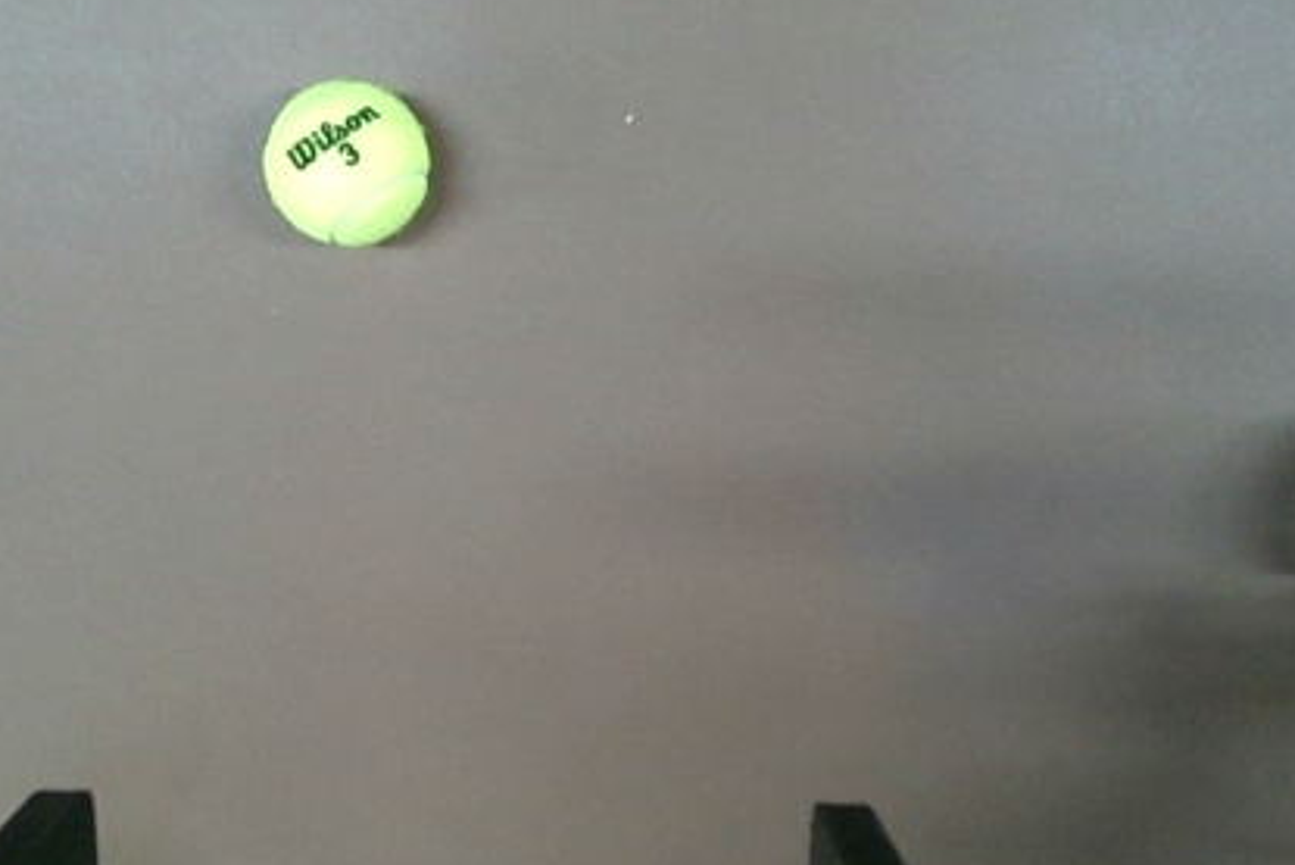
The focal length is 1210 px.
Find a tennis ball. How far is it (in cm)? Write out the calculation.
Position in the image: (344, 151)
Endpoints: (263, 163), (429, 163)
Span in the image = 429 - 263 = 166 px
Actual span: about 6.8 cm
Depth = focal length * actual span / span in the image = 1210 * 6.8 / 166 = 49.6 cm
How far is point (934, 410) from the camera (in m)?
0.561
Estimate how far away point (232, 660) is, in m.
0.596
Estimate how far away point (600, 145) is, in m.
0.540
